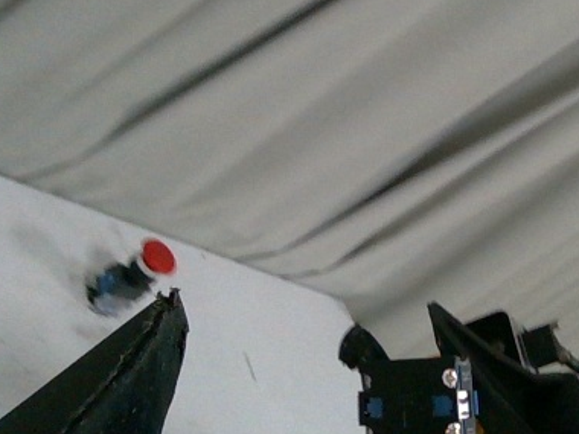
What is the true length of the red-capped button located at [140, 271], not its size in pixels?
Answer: 82 millimeters
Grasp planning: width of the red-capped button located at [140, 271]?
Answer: 37 millimeters
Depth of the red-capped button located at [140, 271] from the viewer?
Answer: 537 millimeters
